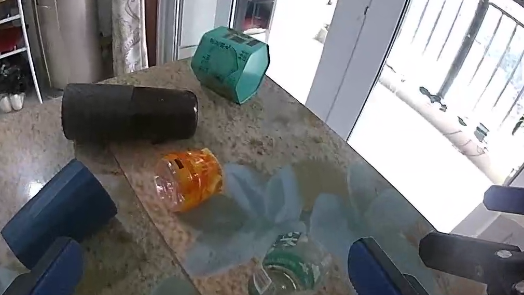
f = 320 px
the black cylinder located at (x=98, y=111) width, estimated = 68 mm.
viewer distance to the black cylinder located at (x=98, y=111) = 367 mm.
